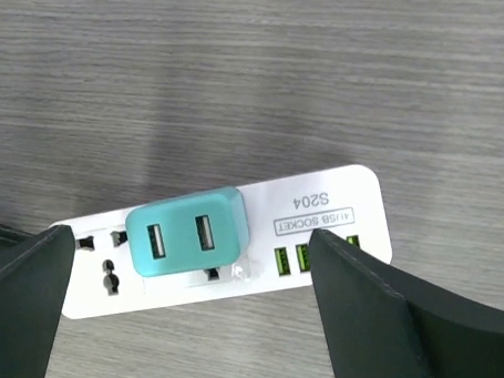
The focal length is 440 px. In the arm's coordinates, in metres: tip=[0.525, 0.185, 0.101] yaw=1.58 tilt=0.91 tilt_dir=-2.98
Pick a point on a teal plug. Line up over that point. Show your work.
Teal plug: pixel (186, 233)
Going straight down, the gripper lands at: (194, 235)
Offset right in the picture ≈ -0.003 m
Offset up in the picture ≈ 0.000 m
Picture right, in the arm's axes = (cos(yaw), sin(yaw)) = (cos(1.58), sin(1.58)) = (-0.009, 1.000)
Picture up, in the arm's axes = (-sin(yaw), cos(yaw)) = (-1.000, -0.009)
Move = offset right × picture right + offset up × picture up = -0.003 × (-0.009, 1.000) + 0.000 × (-1.000, -0.009) = (0.000, -0.003) m
Goal = tip + move = (0.525, 0.185) + (0.000, -0.003) = (0.525, 0.182) m
Length of the move = √(0.000² + (-0.003)²) = 0.003 m
Already lined up (within 0.02 m)? 0.003 < 0.02, so yes
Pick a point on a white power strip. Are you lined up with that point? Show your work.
White power strip: pixel (317, 214)
Going straight down, the gripper lands at: (194, 235)
Offset right in the picture ≈ 0.047 m
Offset up in the picture ≈ 0.007 m
Picture right, in the arm's axes = (cos(yaw), sin(yaw)) = (cos(1.58), sin(1.58)) = (-0.009, 1.000)
Picture up, in the arm's axes = (-sin(yaw), cos(yaw)) = (-1.000, -0.009)
Move = offset right × picture right + offset up × picture up = 0.047 × (-0.009, 1.000) + 0.007 × (-1.000, -0.009) = (-0.007, 0.047) m
Goal = tip + move = (0.525, 0.185) + (-0.007, 0.047) = (0.518, 0.232) m
Length of the move = √((-0.007)² + 0.047²) = 0.048 m
Lined up (within 0.02 m)? 0.048 ≥ 0.02, so no
